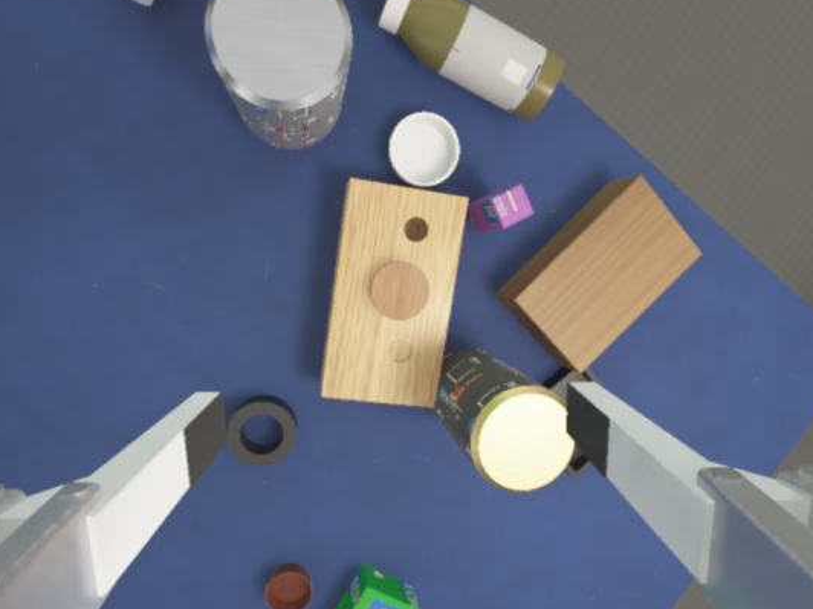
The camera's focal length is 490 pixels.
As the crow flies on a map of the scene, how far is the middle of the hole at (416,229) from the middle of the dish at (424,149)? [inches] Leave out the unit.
2.3

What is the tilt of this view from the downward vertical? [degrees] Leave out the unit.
12

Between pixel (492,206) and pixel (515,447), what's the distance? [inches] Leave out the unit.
6.2

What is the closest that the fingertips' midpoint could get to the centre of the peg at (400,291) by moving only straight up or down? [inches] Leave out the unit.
1.6

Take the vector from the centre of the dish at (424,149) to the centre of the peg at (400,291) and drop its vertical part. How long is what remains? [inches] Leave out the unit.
4.0

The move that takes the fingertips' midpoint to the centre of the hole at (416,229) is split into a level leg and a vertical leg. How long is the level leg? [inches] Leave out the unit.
3.1

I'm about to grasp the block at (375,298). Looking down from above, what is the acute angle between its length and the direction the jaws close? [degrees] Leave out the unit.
80

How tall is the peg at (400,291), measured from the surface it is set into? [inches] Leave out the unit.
0.4

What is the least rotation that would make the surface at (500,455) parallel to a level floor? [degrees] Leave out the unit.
0

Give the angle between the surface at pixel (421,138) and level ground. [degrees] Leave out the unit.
0

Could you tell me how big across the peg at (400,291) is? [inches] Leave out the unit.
1.6

